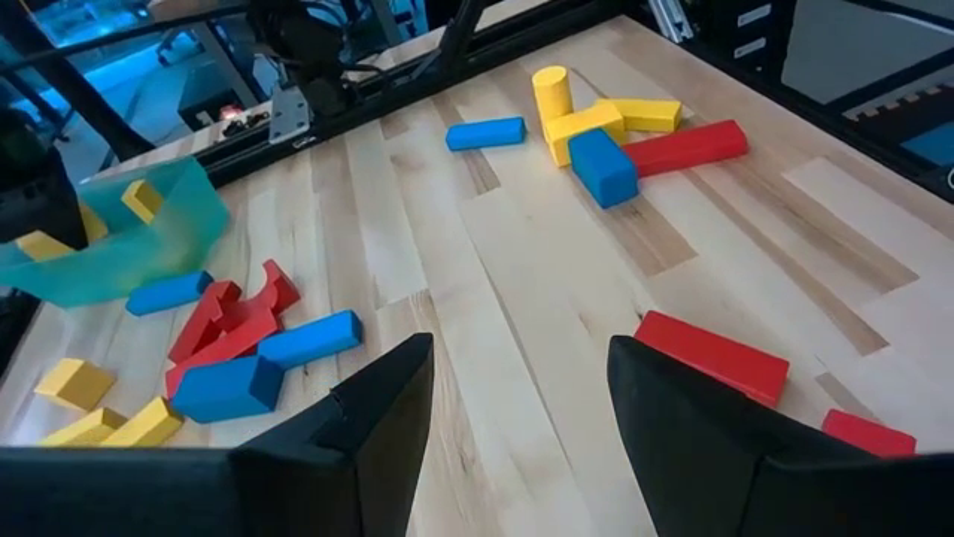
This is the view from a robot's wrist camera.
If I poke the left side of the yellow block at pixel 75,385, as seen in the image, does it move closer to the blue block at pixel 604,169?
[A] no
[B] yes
B
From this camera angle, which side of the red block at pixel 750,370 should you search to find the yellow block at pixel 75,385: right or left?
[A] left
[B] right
A
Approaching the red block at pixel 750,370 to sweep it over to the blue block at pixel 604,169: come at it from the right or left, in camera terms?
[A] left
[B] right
B
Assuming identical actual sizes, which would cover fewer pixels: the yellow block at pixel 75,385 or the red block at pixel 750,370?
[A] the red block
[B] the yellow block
B
